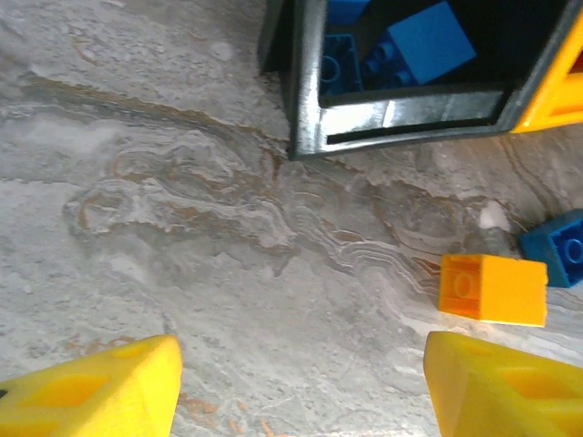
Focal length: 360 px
(1) Keeping the gripper fixed, which way in the image must the orange brick at 485,287 be moved to line up with it: left or right?
Solution: left
(2) Does the gripper move away from the blue brick at 556,243 when it travels right?
Solution: no
(3) Would the fingertips end up short of the orange brick at 485,287 if the gripper moved forward exactly 30mm?
Solution: yes
